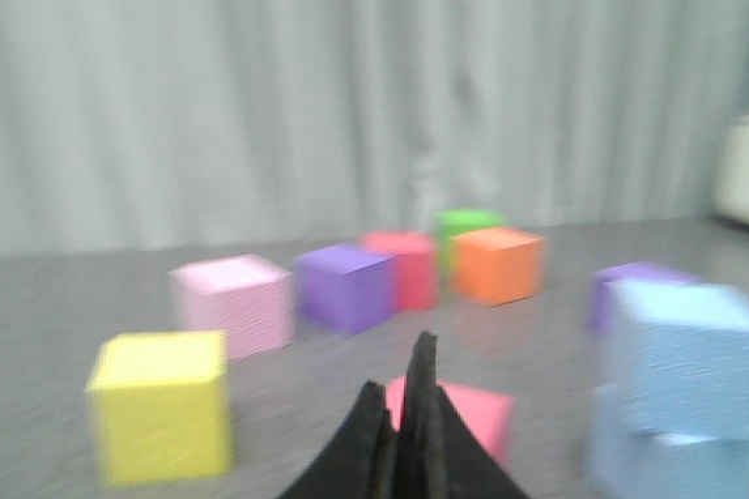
(1) Looking at the picture, what's the actual width of the orange cube near (499, 257)?
Solution: 88 millimetres
(2) Checking: how far is the orange cube near (499, 257) from my camera right now?
Solution: 615 millimetres
